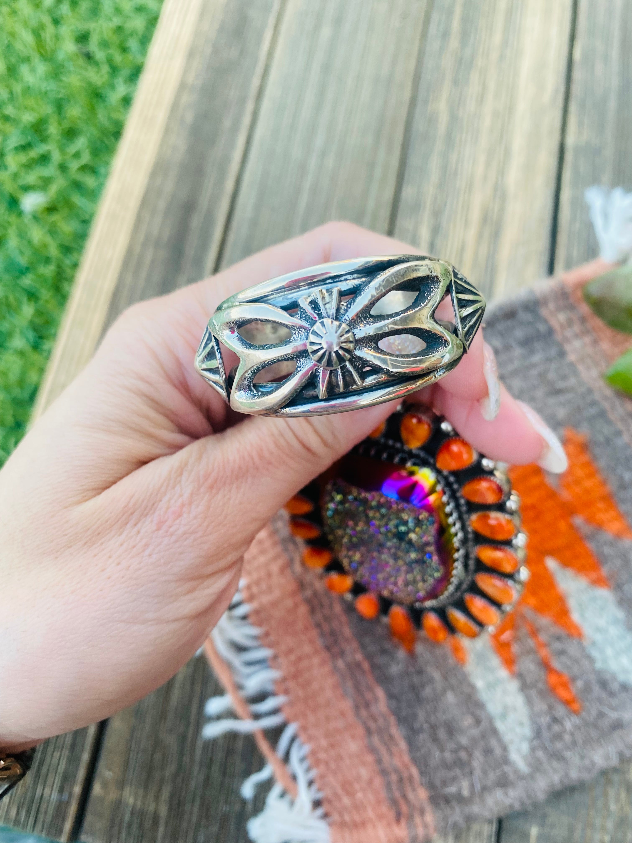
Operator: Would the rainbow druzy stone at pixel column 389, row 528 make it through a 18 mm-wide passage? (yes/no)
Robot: no
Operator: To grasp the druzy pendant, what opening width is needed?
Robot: 56 mm
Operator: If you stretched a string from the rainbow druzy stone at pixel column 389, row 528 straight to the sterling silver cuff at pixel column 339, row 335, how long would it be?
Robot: 80 mm
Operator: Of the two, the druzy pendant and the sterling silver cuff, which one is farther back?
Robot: the druzy pendant
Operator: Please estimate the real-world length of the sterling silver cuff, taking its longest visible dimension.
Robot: 52 mm
